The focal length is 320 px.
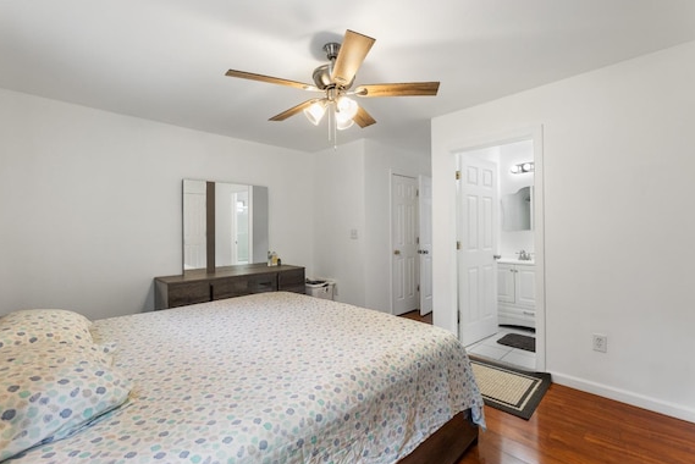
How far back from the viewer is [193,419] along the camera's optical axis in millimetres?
938

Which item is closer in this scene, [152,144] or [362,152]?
[152,144]

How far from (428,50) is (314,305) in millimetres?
1832

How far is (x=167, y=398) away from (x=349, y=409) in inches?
24.3

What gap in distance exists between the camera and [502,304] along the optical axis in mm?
4033

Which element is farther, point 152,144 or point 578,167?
point 152,144

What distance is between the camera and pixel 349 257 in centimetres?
410

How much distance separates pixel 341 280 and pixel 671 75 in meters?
3.45

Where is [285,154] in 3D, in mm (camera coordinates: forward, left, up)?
(4282, 836, 1042)

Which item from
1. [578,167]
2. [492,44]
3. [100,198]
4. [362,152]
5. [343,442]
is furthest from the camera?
[362,152]

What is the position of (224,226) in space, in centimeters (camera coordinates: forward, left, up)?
(372, 144, 7)

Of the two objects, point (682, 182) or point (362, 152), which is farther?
point (362, 152)

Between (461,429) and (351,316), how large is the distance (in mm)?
837

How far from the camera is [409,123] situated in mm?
3372

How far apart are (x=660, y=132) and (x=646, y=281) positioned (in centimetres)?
98

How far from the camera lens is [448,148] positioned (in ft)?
10.2

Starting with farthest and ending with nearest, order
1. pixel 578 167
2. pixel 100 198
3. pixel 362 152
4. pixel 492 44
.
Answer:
1. pixel 362 152
2. pixel 100 198
3. pixel 578 167
4. pixel 492 44

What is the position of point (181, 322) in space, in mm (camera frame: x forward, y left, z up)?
(1907, 993, -543)

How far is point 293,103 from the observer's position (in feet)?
9.08

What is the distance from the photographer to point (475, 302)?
11.1 feet

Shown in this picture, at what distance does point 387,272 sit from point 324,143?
187 cm

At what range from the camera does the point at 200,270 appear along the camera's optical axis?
139 inches

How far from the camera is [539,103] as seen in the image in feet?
8.42
